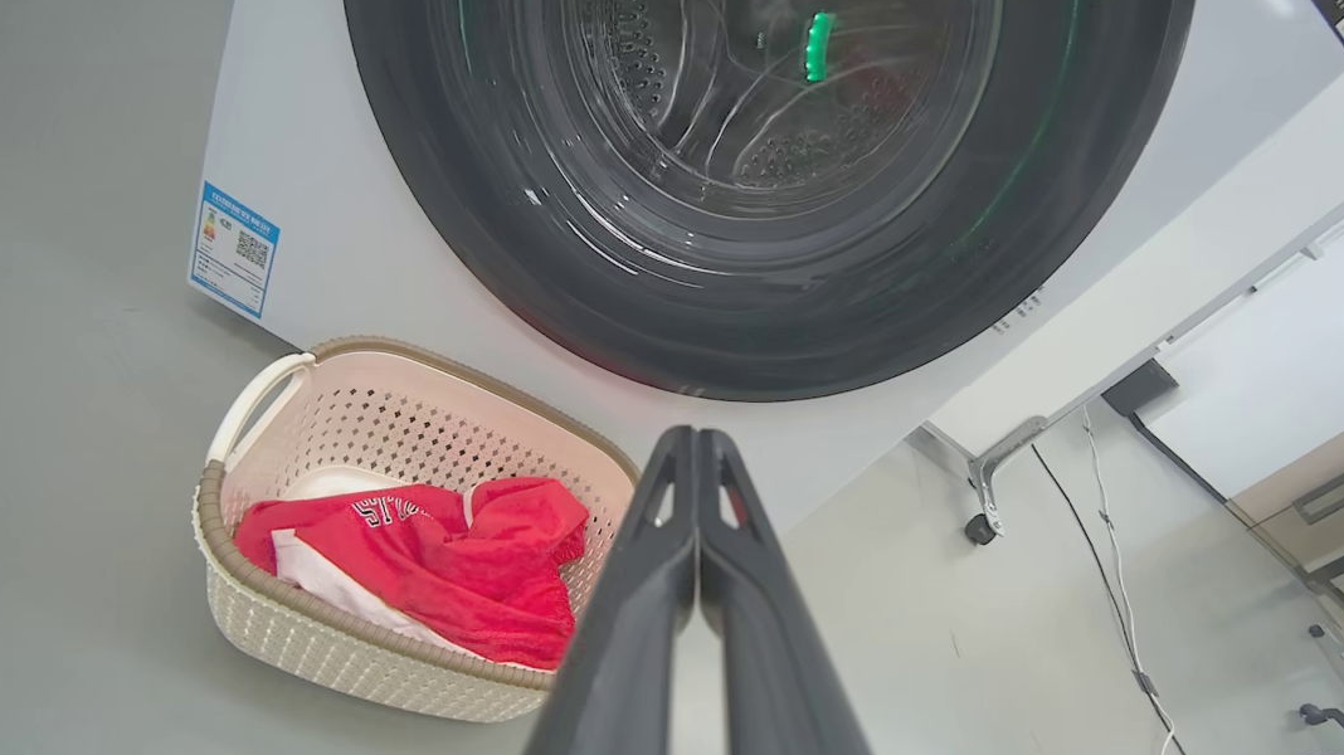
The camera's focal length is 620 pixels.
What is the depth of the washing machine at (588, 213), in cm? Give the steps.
Physical span ≈ 64.9 cm
Edge pixels: (196, 213), (1178, 213)
Apparent span = 1178 - 196 = 982 px
Distance = focal length · physical span / apparent span = 620 · 64.9 / 982 = 41.0 cm
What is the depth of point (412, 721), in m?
0.382
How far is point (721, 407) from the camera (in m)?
0.472
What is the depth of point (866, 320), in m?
0.377
